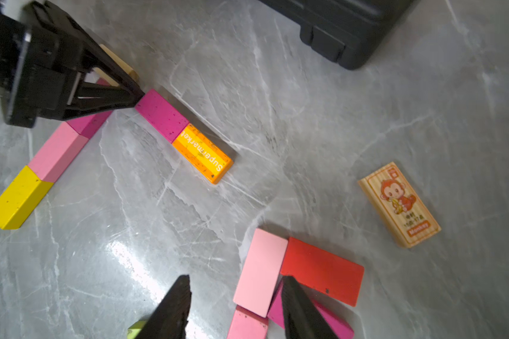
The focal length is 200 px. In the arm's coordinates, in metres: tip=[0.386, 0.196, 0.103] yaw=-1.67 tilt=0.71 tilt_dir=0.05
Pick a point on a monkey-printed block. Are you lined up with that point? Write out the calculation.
Monkey-printed block: pixel (400, 204)
Where the gripper would land if it went straight down: (249, 260)
Gap right in the image ~ 0.124 m
Gap up in the image ~ 0.044 m
Image right, in the arm's axes = (cos(yaw), sin(yaw)) = (cos(-1.67), sin(-1.67)) = (-0.099, -0.995)
Image up, in the arm's axes = (-sin(yaw), cos(yaw)) = (0.995, -0.099)
Move = gap right * image right + gap up * image up = 0.124 * (-0.099, -0.995) + 0.044 * (0.995, -0.099) = (0.032, -0.128) m
Goal = tip + move = (0.386, 0.196) + (0.032, -0.128) = (0.418, 0.068) m
Distance to move = sqrt(0.032**2 + (-0.128)**2) = 0.132 m
Lined up (within 0.02 m)? 0.132 >= 0.02, so no
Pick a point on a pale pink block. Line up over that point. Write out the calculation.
Pale pink block: pixel (258, 267)
Where the gripper would land if it went straight down: (249, 260)
Gap right in the image ~ 0.008 m
Gap up in the image ~ -0.004 m
Image right, in the arm's axes = (cos(yaw), sin(yaw)) = (cos(-1.67), sin(-1.67)) = (-0.099, -0.995)
Image up, in the arm's axes = (-sin(yaw), cos(yaw)) = (0.995, -0.099)
Move = gap right * image right + gap up * image up = 0.008 * (-0.099, -0.995) + (-0.004) * (0.995, -0.099) = (-0.005, -0.008) m
Goal = tip + move = (0.386, 0.196) + (-0.005, -0.008) = (0.381, 0.188) m
Distance to move = sqrt((-0.005)**2 + (-0.008)**2) = 0.009 m
Already lined up (within 0.02 m)? 0.009 < 0.02, so yes
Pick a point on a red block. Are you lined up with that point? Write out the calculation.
Red block: pixel (323, 269)
Where the gripper would land if it went straight down: (249, 260)
Gap right in the image ~ 0.061 m
Gap up in the image ~ -0.004 m
Image right, in the arm's axes = (cos(yaw), sin(yaw)) = (cos(-1.67), sin(-1.67)) = (-0.099, -0.995)
Image up, in the arm's axes = (-sin(yaw), cos(yaw)) = (0.995, -0.099)
Move = gap right * image right + gap up * image up = 0.061 * (-0.099, -0.995) + (-0.004) * (0.995, -0.099) = (-0.010, -0.060) m
Goal = tip + move = (0.386, 0.196) + (-0.010, -0.060) = (0.376, 0.136) m
Distance to move = sqrt((-0.010)**2 + (-0.060)**2) = 0.061 m
Lined up (within 0.02 m)? 0.061 >= 0.02, so no
